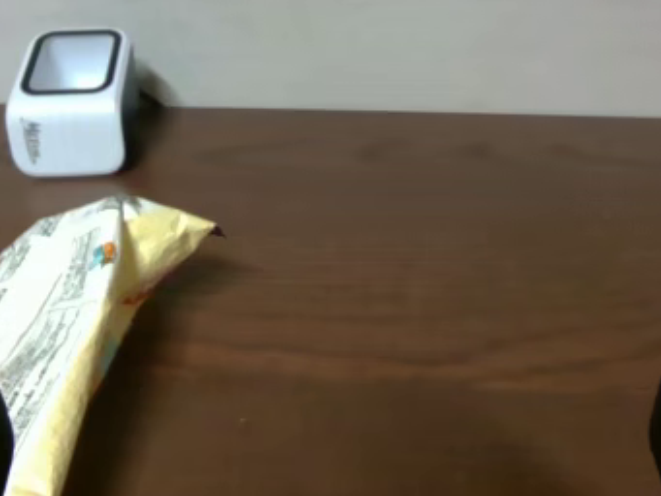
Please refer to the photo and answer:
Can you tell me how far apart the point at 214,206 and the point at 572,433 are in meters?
0.28

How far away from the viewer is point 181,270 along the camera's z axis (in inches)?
15.48

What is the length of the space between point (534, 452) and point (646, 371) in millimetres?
84

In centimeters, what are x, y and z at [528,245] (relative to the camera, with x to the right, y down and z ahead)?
(12.8, -0.2, 41.2)

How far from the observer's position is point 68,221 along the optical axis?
330mm

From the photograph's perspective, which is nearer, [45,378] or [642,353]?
[45,378]

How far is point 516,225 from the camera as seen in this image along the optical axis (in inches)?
16.99

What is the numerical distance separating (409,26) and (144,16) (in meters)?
0.24

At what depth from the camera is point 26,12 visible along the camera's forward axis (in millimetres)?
558

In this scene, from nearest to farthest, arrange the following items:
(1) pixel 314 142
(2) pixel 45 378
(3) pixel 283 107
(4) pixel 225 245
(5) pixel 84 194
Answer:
(2) pixel 45 378 → (4) pixel 225 245 → (5) pixel 84 194 → (1) pixel 314 142 → (3) pixel 283 107

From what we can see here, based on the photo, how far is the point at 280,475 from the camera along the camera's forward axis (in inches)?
10.84

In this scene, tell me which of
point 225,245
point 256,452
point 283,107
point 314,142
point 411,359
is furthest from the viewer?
point 283,107

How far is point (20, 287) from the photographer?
0.30m

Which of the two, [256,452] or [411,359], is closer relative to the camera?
[256,452]

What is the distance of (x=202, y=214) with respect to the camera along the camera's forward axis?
44.7cm

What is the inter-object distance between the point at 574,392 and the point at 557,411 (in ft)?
0.06

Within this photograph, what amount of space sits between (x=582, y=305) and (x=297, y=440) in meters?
0.18

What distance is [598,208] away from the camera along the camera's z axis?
45.0 cm

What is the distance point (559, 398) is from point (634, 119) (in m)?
0.37

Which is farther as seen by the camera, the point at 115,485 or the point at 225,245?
the point at 225,245

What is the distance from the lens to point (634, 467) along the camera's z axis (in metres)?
0.28

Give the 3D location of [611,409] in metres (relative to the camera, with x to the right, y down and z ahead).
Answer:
(0.132, 0.076, 0.303)

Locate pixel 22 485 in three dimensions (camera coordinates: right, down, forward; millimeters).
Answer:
(-106, 81, 218)
